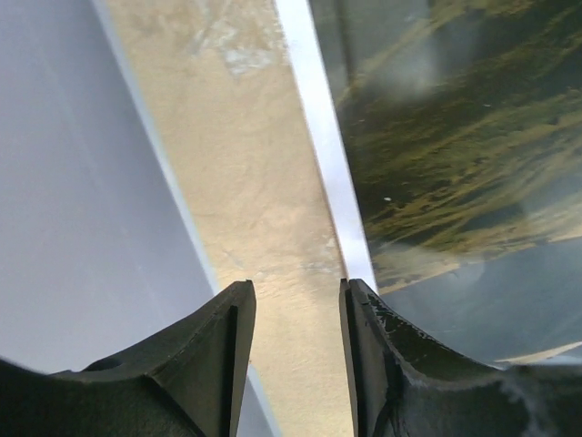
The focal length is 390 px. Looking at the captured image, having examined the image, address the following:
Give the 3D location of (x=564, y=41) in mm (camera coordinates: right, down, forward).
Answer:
(88, -57, 120)

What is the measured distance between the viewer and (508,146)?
13.7 cm

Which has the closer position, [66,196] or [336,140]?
[336,140]

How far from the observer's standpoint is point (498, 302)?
0.160 metres

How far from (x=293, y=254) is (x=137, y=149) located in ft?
0.319

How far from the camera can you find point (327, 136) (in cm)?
16.3

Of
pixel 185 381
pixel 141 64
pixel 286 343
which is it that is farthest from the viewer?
pixel 286 343

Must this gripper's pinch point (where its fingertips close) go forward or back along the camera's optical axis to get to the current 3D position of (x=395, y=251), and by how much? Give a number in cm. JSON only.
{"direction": "forward", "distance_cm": 2.2}

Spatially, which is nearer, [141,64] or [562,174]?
[562,174]

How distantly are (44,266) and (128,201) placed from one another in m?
0.052

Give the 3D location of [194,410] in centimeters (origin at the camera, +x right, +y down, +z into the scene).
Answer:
(-1.9, 3.8, 7.9)

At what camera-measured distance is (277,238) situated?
0.193 m

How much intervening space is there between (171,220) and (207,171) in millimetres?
40

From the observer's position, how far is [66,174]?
0.677ft

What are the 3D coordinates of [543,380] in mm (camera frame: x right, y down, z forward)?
(21, 13, 31)

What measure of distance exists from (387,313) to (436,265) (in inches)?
2.82

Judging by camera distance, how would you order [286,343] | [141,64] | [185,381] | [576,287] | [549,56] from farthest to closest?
[286,343] → [141,64] → [576,287] → [549,56] → [185,381]

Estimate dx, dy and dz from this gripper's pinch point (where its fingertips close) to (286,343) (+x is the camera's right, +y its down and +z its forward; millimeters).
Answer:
(-5, 43, 69)

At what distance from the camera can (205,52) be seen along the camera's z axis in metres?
0.172

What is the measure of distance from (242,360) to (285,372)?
4.47 inches

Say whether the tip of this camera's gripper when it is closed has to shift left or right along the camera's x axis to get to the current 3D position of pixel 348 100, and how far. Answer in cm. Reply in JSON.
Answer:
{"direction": "right", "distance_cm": 2.0}

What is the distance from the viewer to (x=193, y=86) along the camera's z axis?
0.593ft

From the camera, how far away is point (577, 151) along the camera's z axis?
0.424 ft

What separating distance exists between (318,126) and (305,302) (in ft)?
0.297

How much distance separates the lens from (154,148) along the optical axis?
0.667ft

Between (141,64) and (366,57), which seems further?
(141,64)

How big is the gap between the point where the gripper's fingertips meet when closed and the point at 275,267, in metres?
0.054
